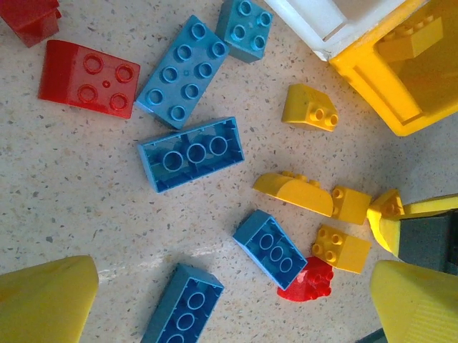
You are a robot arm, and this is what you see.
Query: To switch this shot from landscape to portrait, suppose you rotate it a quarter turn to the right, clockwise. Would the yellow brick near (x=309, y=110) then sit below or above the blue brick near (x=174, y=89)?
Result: below
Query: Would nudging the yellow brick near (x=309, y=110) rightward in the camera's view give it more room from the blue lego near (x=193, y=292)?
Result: yes
